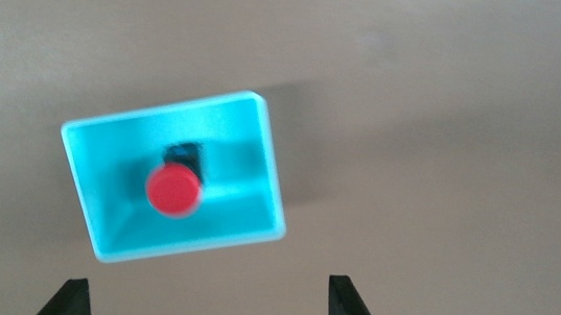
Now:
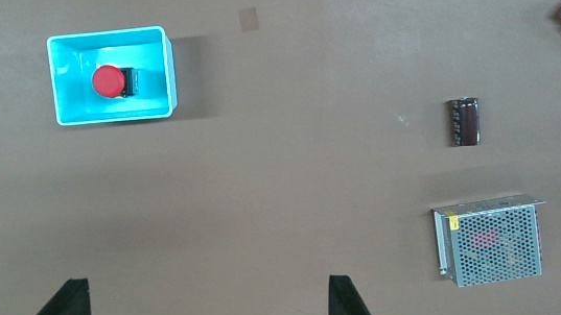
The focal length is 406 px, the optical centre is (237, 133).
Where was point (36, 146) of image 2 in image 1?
[62, 261]
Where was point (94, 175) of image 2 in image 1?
[153, 294]
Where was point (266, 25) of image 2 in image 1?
[407, 54]
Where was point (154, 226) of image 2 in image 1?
out of view
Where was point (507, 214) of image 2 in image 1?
out of view
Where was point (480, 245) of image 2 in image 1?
out of view
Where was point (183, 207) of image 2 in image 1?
out of view
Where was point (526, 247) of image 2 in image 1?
out of view
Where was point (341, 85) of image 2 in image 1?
[524, 136]
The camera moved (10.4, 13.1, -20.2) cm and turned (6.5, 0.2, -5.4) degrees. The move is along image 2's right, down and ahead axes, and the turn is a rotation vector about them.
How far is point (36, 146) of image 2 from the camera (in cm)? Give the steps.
Same point in image 1: (62, 261)
Lens distortion: small
Without the rotation = (62, 261) rotated by (-6.5, -0.2, 5.4) degrees = (39, 296)
Disparity in y = 296 - 146 = 150 px
Pixels from centre = 296 - 133 = 163 px
Depth = (focal length · move down - pixels from centre · move ahead) / disparity = (406 · 13.1 - 163 · (-20.2)) / 150 = (5318.6 - (-3292.6)) / 150 = 8611.2 / 150 = 57.4 cm
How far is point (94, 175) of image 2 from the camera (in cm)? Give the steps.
Same point in image 1: (153, 294)
Lens distortion: small
Without the rotation = (153, 294) rotated by (-6.5, -0.2, 5.4) degrees = (129, 341)
Disparity in y = 341 - 175 = 166 px
Pixels from centre = 341 - 133 = 208 px
Depth = (focal length · move down - pixels from centre · move ahead) / disparity = (406 · 13.1 - 208 · (-20.2)) / 166 = (5318.6 - (-4201.6)) / 166 = 9520.2 / 166 = 57.4 cm
